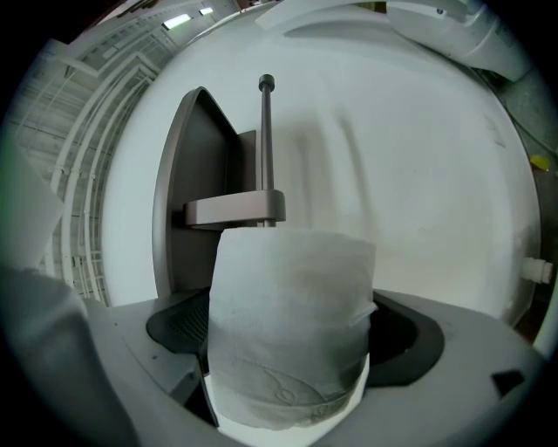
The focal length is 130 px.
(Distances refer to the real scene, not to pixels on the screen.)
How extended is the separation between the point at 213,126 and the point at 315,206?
0.16 meters

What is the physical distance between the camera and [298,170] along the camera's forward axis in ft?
0.50

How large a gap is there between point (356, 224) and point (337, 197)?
0.119 feet

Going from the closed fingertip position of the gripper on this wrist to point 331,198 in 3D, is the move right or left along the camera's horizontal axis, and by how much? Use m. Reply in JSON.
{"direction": "right", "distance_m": 0.064}

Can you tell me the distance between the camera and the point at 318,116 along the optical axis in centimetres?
15.4

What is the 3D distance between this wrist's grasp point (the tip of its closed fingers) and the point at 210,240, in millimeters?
85

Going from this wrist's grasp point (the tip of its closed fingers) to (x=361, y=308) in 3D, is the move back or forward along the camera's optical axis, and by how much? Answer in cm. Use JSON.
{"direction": "back", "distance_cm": 4.3}

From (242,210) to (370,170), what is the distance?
0.15 meters

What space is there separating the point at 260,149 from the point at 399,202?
0.19m

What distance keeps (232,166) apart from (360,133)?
0.595 feet

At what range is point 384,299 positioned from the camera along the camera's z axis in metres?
0.06

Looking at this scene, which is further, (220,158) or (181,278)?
(220,158)

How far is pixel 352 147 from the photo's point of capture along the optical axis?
14.0cm

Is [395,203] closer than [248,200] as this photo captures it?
No

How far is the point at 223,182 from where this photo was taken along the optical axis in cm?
16.2

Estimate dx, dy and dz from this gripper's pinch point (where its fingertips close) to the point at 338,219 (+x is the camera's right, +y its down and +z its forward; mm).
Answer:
(70, -59, 31)

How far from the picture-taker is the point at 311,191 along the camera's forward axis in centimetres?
14.7

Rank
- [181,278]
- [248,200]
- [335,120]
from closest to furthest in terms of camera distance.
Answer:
[248,200], [181,278], [335,120]

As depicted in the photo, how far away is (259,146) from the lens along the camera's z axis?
0.555ft

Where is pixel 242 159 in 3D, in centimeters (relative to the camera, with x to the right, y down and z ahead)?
(-5.4, -9.2, 16.9)

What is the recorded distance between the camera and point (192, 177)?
107mm

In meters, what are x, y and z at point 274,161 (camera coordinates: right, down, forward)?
(-0.009, -0.082, 0.161)

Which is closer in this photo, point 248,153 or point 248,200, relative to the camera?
point 248,200

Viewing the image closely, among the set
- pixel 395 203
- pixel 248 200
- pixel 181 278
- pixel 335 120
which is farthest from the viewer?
pixel 335 120

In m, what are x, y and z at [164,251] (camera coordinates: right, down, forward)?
(-0.080, 0.019, 0.071)

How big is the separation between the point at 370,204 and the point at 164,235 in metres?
0.19

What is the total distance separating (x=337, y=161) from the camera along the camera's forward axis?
0.468ft
